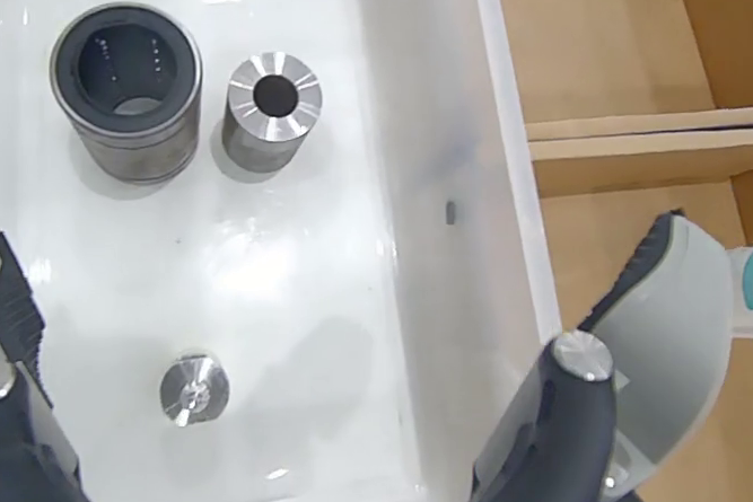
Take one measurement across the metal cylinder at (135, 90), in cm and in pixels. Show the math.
True size ≈ 4.9 cm
Opposite edges: (75, 128), (197, 52)
Size in the image = √((197 − 75)² + (128 − 52)²) = 144 px
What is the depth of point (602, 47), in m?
0.31
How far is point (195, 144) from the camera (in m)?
0.25
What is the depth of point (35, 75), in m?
0.25
